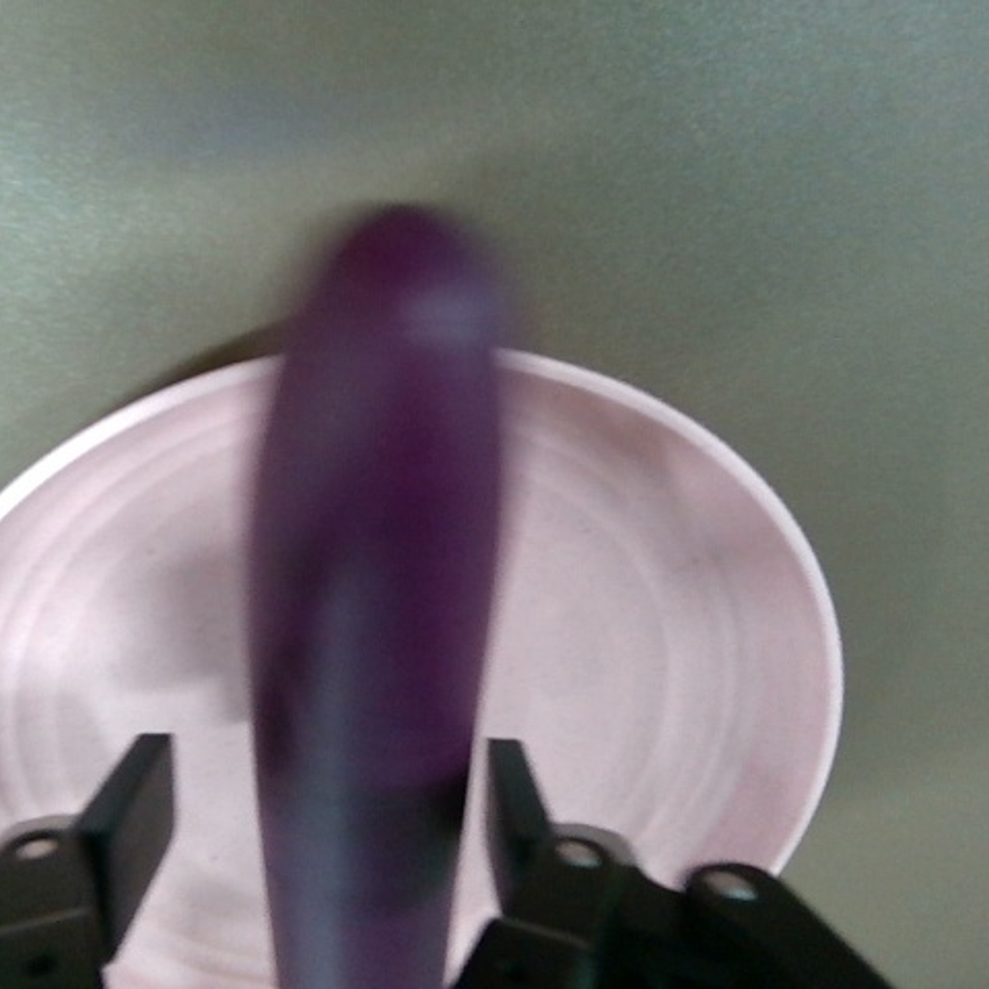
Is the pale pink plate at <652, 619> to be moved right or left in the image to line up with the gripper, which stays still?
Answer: Left.
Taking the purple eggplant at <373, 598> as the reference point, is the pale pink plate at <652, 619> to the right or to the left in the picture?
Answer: Right.
